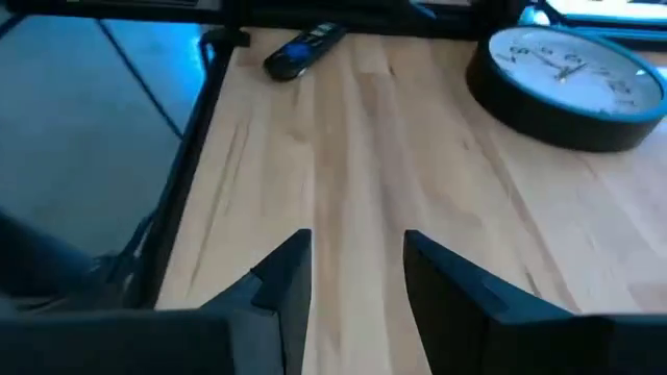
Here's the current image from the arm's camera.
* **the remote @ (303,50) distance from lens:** 36.8 centimetres.
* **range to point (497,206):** 27.8 centimetres.
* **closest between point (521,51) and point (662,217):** Point (662,217).
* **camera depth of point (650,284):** 24.0 centimetres.
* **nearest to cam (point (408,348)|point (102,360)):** Point (102,360).
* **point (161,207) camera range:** 24.7 centimetres.
